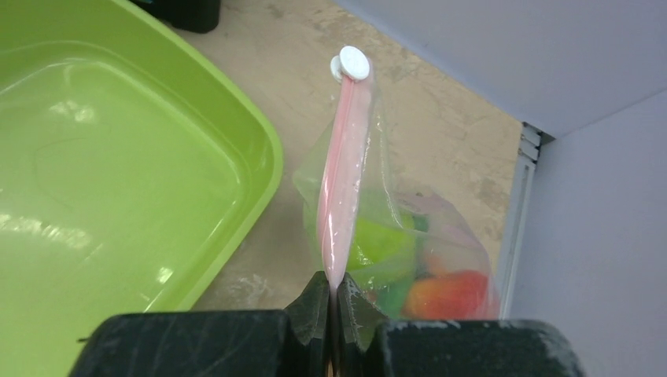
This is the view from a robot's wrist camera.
Estimate depth: point [444, 217]. Answer in centimeters. Number only. -> 42.2
Point [510, 206] — depth, in centimeters? Number only. -> 49.1
How far off is point [116, 93] from whoever took this picture, in centimeters? Number only. -> 34.1
Which sits in front relative to the camera, point [98, 87] or point [316, 96]? -> point [98, 87]
Depth reading at point [248, 338], in centimeters? Number only. -> 3.2
Range to point [182, 247], in centimeters? Number only. -> 32.0
